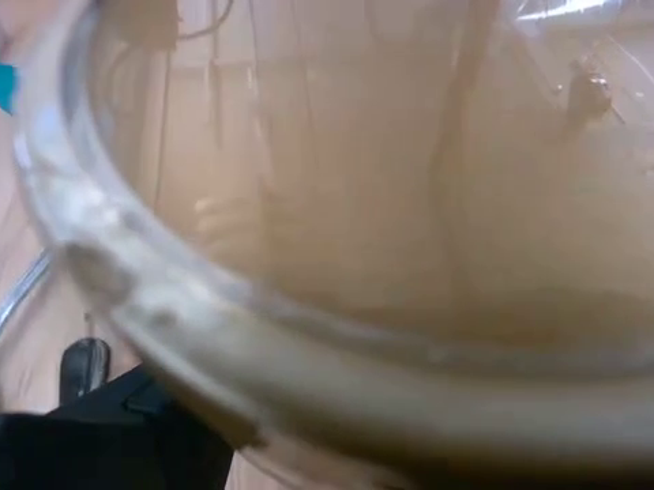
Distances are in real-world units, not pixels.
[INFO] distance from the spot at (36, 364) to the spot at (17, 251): 6 centimeters
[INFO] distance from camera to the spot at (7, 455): 4 centimeters
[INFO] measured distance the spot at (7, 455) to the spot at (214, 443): 4 centimeters
